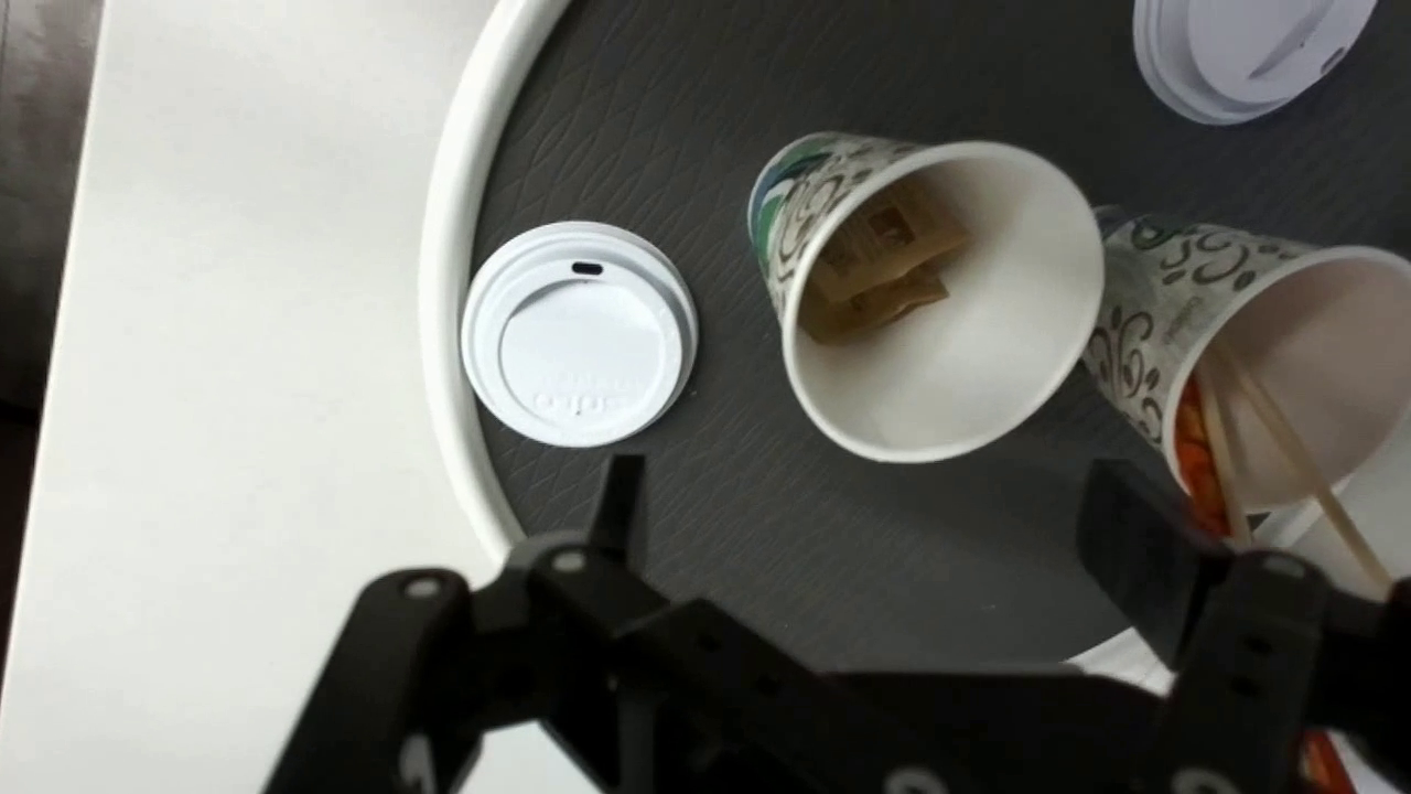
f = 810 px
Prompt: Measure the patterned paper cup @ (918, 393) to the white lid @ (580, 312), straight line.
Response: 128 mm

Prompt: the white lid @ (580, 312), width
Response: 89 mm

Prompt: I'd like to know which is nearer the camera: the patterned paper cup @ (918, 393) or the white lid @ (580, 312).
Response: the patterned paper cup

